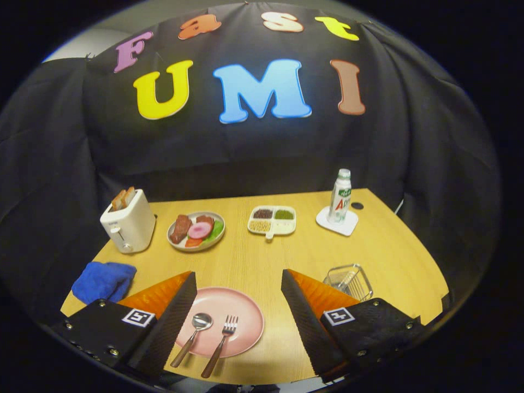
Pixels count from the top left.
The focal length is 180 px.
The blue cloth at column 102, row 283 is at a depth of 288 millimetres.
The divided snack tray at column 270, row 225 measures 149 millimetres across.
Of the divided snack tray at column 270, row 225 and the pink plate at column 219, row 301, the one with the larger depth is the divided snack tray.
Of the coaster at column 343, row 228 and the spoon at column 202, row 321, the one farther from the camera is the coaster.
